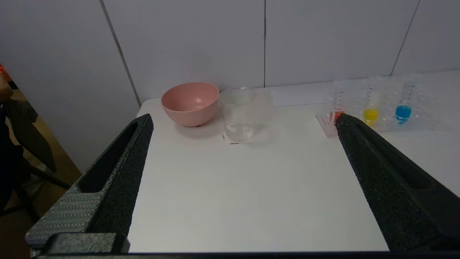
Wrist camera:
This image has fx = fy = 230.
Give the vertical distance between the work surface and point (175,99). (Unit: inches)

It's 1.8 inches up.

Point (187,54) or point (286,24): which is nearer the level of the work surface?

It's point (187,54).

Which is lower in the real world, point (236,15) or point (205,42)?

It's point (205,42).

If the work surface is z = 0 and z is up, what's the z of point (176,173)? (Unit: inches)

Its height is 0.0 inches.

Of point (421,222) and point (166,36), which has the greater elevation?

Point (421,222) is higher.

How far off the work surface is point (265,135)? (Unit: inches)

It's 0.0 inches up.

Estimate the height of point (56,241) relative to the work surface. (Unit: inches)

It's 12.7 inches up.

